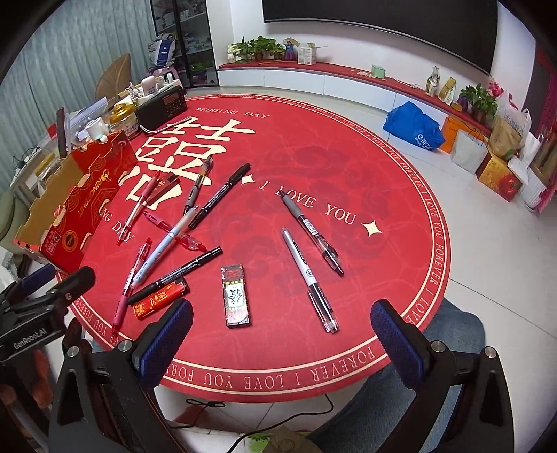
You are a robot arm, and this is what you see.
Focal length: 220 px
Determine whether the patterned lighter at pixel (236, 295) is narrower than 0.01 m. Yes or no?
No.
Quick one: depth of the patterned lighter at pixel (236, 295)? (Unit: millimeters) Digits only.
207
